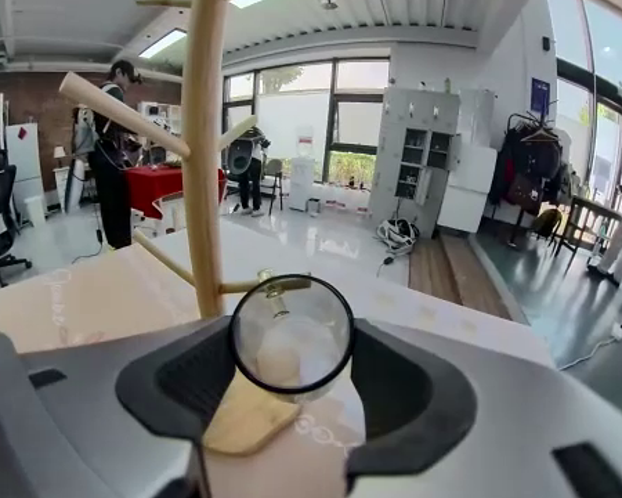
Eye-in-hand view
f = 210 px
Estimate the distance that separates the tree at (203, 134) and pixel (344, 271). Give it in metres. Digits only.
0.351
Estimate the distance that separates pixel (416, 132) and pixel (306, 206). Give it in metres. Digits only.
1.923
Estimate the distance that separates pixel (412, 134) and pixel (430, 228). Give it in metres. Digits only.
1.194
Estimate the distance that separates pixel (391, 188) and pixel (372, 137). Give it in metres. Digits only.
1.102
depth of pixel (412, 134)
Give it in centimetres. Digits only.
218.6
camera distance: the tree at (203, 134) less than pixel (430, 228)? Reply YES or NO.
YES.
